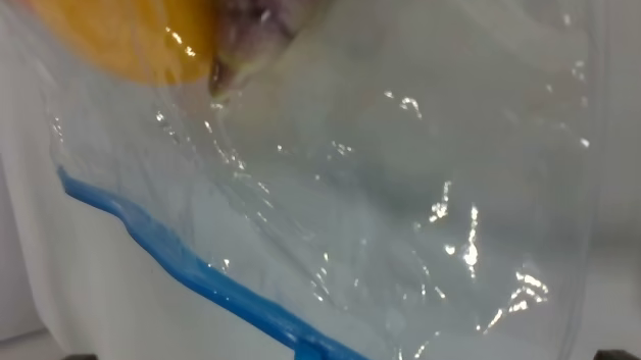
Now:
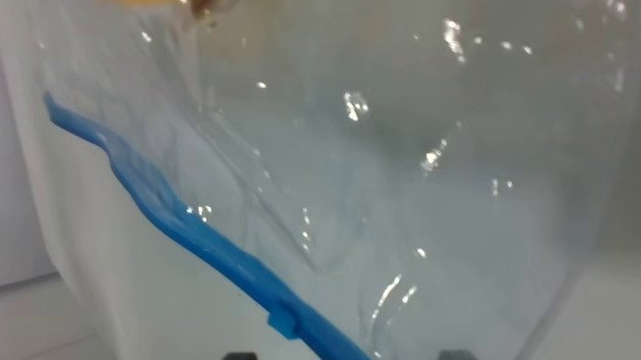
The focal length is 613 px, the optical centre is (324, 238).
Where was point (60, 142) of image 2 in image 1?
[54, 200]
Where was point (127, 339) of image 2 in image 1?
out of view
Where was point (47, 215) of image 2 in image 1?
[37, 272]
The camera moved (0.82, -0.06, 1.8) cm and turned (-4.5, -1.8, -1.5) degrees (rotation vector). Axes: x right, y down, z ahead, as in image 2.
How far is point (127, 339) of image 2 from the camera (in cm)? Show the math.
Match in image 1: out of view, so can't triangulate
Depth by eye ≈ 53.4 cm
